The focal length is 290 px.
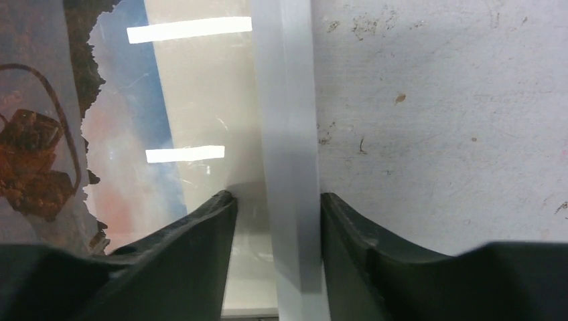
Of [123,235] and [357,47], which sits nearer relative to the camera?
[357,47]

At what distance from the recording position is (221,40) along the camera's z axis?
0.423 feet

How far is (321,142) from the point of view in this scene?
0.144 meters

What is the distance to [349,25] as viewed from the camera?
0.127m

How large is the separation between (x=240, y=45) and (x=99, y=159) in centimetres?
9.2

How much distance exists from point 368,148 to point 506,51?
7.3 cm

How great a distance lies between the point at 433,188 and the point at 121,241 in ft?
0.563

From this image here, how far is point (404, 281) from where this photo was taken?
0.046m

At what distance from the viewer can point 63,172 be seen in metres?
0.148

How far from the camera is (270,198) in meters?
0.143

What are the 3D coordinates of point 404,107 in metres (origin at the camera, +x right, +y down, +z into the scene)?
(0.058, -0.025, 0.137)

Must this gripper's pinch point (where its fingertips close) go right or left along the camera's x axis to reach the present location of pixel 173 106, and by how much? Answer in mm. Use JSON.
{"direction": "left", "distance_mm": 49}

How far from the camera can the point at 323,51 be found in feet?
0.430

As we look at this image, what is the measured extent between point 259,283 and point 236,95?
0.106m

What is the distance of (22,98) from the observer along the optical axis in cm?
13.7

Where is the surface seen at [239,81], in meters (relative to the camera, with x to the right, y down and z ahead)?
(-0.020, -0.036, 0.134)

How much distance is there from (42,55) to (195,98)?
7.1 centimetres

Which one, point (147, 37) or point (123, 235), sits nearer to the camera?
point (147, 37)

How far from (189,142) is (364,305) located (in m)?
0.110

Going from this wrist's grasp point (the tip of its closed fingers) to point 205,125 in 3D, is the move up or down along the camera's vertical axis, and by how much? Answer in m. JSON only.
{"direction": "up", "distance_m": 0.035}

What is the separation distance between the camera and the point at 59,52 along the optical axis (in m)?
0.131

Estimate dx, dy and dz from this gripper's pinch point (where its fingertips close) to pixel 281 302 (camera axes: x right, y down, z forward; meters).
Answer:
(0.003, 0.062, 0.013)

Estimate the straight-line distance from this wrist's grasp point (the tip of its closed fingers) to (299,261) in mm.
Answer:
37

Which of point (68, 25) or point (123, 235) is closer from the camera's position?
point (68, 25)

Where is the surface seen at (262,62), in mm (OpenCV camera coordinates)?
(-8, -43, 126)
